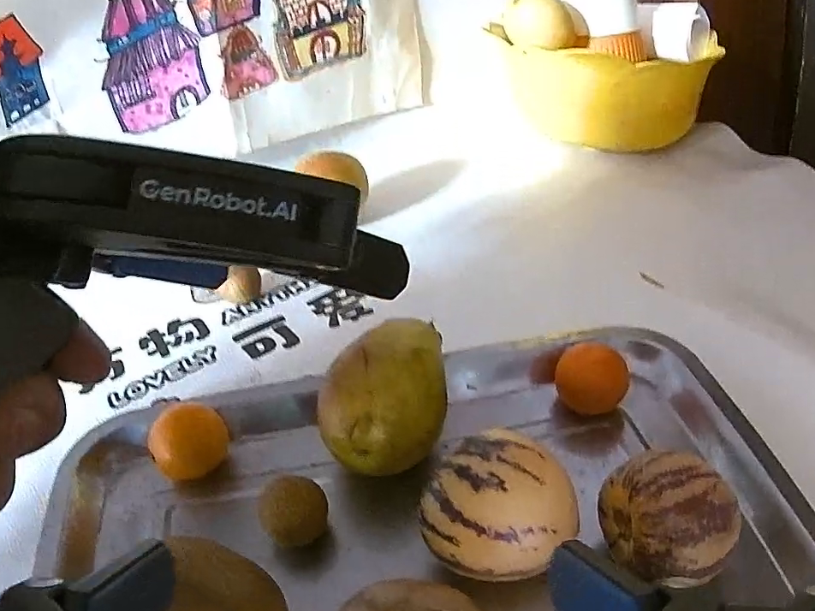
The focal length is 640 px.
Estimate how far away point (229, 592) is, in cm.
19.0
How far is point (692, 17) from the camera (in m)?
0.42
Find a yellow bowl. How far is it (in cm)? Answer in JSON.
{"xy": [614, 94], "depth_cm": 42.5}
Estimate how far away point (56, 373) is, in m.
0.17
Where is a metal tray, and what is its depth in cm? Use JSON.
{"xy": [681, 405], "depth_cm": 27.2}
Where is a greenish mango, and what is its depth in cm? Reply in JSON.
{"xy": [379, 405], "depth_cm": 24.1}
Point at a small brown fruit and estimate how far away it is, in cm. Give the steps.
Pixel: (294, 509)
Endpoints: (291, 474), (295, 548)
Size in pixels = sqrt((295 - 291)**2 + (548 - 474)**2) = 74 px
Physical size ~ 2.9 cm
Depth = focal length * physical size / size in pixels = 640 * 2.9 / 74 = 25.1 cm
